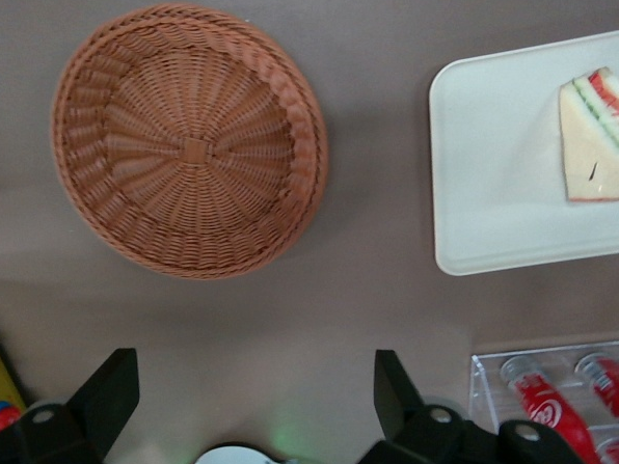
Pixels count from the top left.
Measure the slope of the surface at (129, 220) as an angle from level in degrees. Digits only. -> 58
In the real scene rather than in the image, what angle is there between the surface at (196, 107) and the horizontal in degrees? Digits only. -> 5
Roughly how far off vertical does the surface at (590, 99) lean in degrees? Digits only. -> 42
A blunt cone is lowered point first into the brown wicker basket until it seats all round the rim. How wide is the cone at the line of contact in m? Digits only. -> 0.274
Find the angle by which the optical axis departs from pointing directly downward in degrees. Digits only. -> 24
